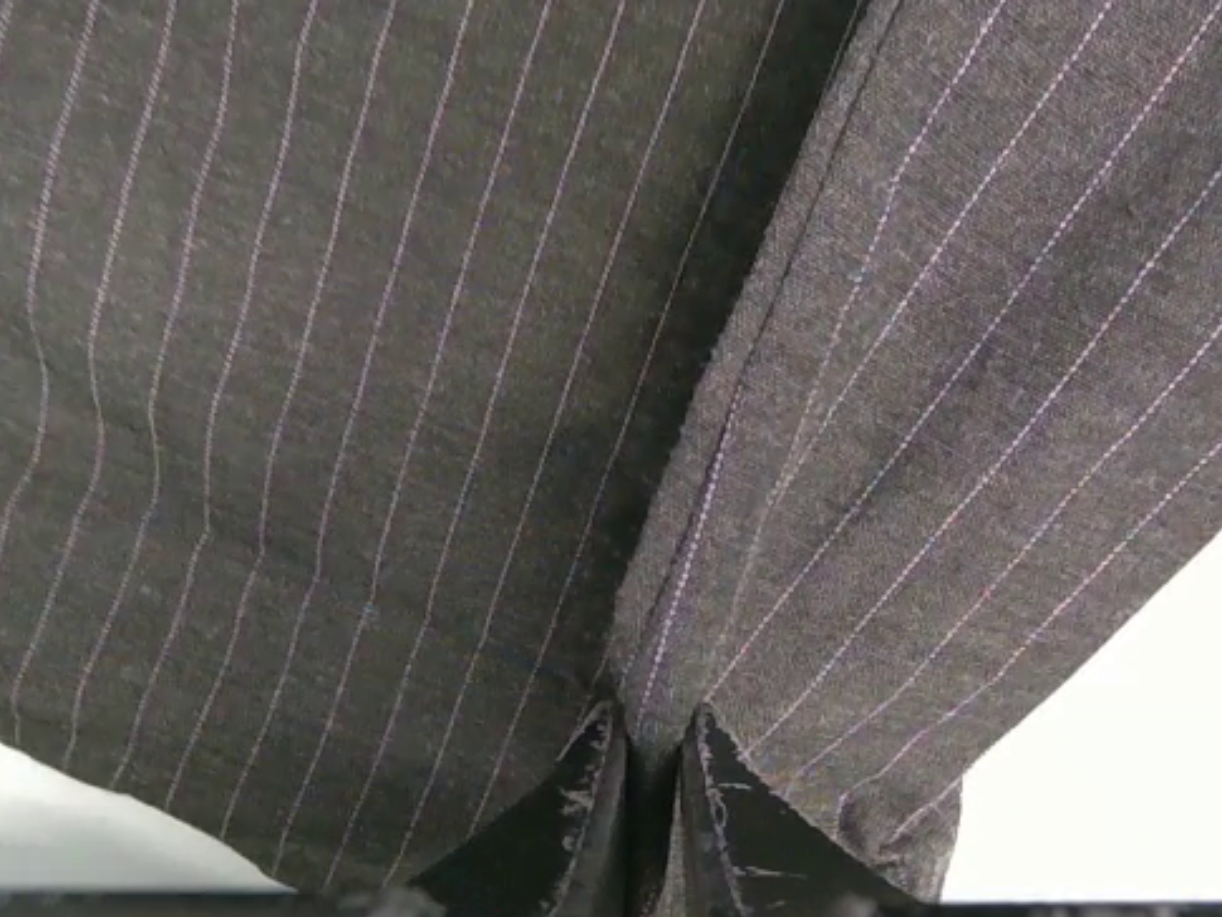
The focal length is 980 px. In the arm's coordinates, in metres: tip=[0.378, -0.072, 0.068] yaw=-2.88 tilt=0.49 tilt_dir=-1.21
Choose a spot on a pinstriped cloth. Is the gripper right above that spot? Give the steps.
Pinstriped cloth: at (301, 381)
Spot straight below the gripper: (653, 719)
Error right in the picture ≈ -0.066 m
Error up in the picture ≈ 0.044 m
Picture right, in the arm's axes = (cos(yaw), sin(yaw)) = (cos(-2.88), sin(-2.88)) = (-0.966, -0.259)
Picture up, in the arm's axes = (-sin(yaw), cos(yaw)) = (0.259, -0.966)
Move = error right × picture right + error up × picture up = -0.066 × (-0.966, -0.259) + 0.044 × (0.259, -0.966) = (0.075, -0.025) m
Goal = tip + move = (0.378, -0.072) + (0.075, -0.025) = (0.453, -0.097) m
Distance to move = √(0.075² + (-0.025)²) = 0.079 m
Lined up (within 0.02 m)? 0.079 ≥ 0.02, so no
